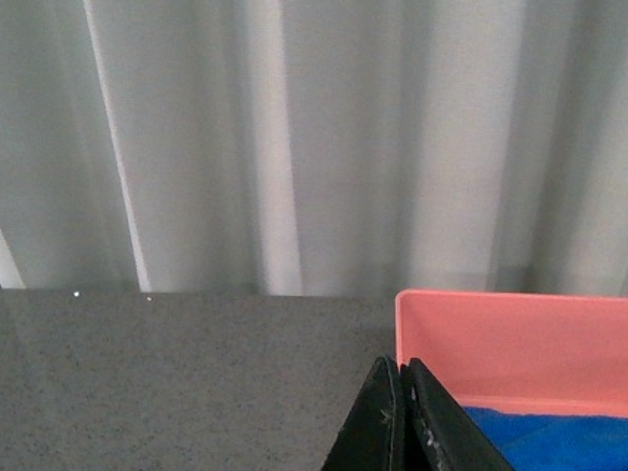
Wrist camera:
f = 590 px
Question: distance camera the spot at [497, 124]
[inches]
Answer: Around 20.2 in.

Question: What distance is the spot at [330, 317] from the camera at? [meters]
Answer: Around 0.601 m.

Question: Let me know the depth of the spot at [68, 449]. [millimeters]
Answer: Around 457 mm.

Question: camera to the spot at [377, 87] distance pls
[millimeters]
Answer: Around 538 mm.

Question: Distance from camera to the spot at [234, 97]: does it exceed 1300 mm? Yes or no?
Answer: No.

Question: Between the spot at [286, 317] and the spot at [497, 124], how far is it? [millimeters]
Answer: Around 278 mm.

